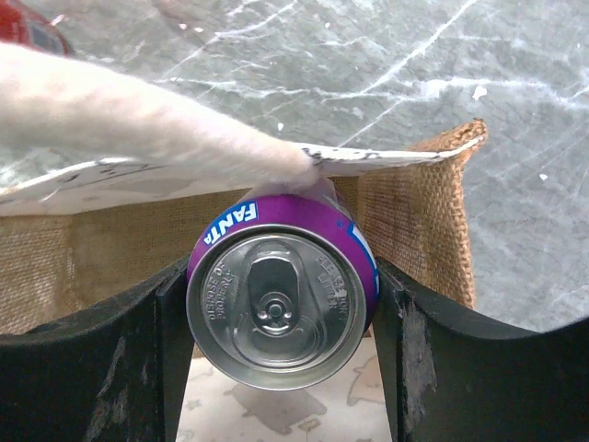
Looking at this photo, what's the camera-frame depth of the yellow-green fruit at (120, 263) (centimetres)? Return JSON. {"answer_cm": null}
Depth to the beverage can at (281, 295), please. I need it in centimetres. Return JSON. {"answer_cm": 11.0}
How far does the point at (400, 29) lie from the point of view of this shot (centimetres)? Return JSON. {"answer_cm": 24.6}
